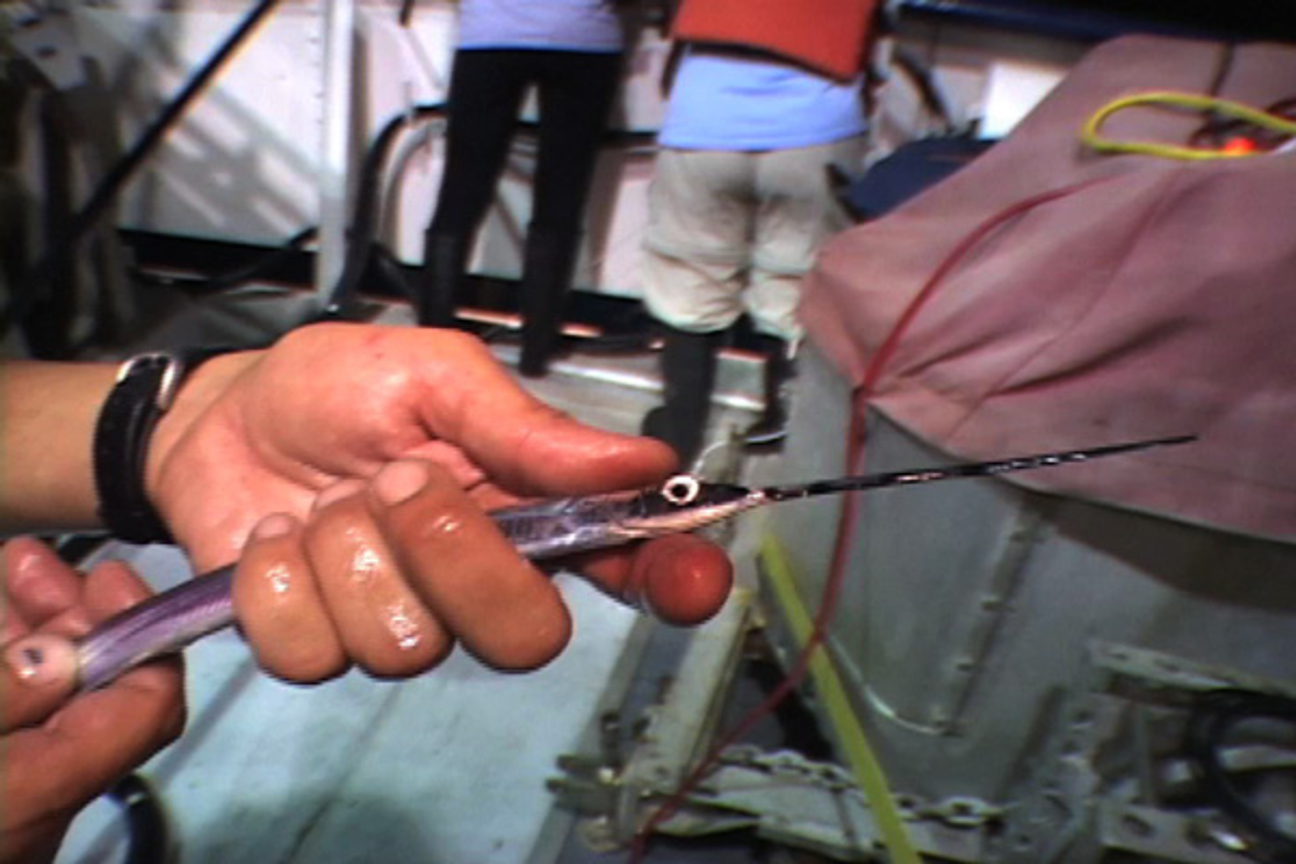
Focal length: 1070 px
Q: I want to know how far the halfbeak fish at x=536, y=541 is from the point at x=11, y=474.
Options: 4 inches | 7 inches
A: 7 inches
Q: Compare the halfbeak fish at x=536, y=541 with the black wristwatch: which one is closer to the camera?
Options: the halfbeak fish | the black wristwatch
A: the halfbeak fish
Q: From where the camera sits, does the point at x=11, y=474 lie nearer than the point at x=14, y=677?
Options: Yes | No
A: No
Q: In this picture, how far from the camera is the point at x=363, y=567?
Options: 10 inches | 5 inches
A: 10 inches
